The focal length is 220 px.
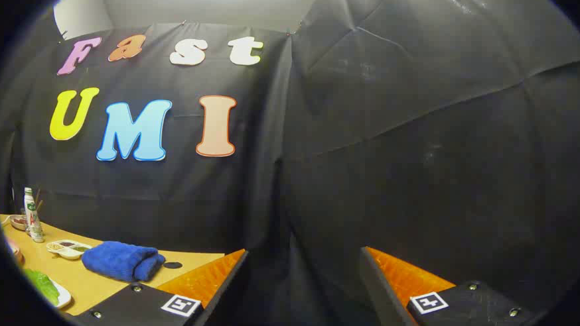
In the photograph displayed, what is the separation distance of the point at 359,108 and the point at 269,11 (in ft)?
1.449

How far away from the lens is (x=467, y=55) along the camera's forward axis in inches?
4.12

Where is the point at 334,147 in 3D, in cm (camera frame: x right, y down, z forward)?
(5.2, -2.1, 24.7)

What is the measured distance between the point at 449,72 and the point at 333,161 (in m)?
0.166

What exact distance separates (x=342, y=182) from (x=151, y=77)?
0.401 metres

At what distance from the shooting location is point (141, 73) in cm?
32.1

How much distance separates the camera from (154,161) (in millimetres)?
296

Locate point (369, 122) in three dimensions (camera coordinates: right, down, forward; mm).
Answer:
(79, -47, 202)

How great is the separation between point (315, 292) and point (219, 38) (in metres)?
0.564

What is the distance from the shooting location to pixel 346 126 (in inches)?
9.16

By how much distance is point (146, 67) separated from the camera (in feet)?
1.070

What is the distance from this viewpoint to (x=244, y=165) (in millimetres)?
339

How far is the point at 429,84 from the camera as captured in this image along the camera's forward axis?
5.54 inches

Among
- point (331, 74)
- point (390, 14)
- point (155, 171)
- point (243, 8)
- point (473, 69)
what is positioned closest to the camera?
point (473, 69)

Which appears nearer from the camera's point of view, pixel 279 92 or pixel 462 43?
pixel 462 43

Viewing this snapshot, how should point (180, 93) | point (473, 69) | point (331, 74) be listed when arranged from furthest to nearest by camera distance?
point (180, 93) > point (331, 74) > point (473, 69)

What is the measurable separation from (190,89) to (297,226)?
1.056 ft

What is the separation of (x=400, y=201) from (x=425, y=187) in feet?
0.090

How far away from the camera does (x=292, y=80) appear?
1.206 ft

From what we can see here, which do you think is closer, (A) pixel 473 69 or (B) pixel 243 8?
(A) pixel 473 69

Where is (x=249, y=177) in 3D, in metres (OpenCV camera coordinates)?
(-0.063, 0.025, 0.336)

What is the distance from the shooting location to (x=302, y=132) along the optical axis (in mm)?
312

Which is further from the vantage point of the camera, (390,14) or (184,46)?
(184,46)
